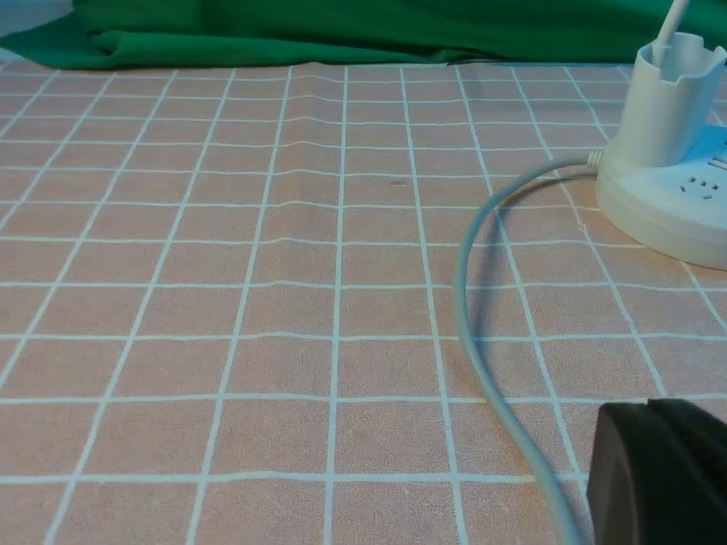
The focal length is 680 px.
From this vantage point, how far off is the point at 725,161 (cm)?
About 40.1cm
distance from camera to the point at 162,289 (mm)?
About 361mm
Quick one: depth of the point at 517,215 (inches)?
About 16.3in
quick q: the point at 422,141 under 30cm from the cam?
No
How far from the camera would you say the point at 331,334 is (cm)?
About 33.2cm
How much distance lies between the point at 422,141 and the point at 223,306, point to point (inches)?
About 8.6in
